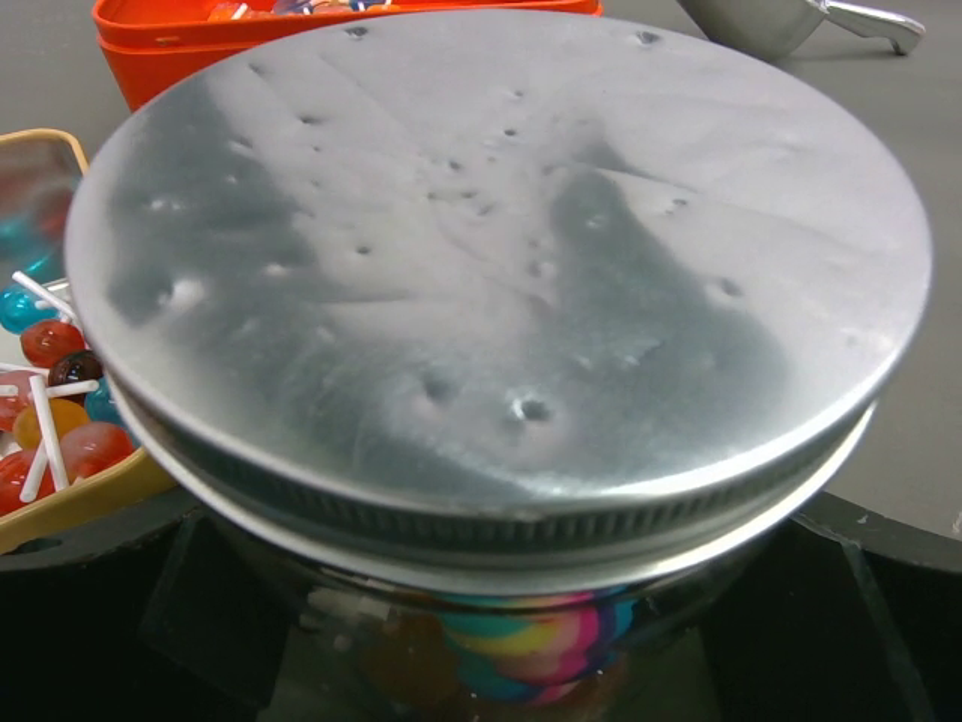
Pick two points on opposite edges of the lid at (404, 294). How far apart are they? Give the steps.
Real span ≈ 7.3 cm
Opposite edges: (78, 306), (927, 275)
Apparent span = √((927 - 78)² + (306 - 275)²) = 850 px
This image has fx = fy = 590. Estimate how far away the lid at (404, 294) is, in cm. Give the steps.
Distance from the camera = focal length · real span / apparent span = 590 · 7.3 / 850 = 5.1 cm
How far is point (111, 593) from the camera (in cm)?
6.8
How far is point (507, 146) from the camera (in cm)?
6.2
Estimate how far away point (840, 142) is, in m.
0.064
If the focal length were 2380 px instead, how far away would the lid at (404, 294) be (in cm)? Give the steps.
Distance from the camera = focal length · real span / apparent span = 2380 · 7.3 / 850 = 20.4 cm
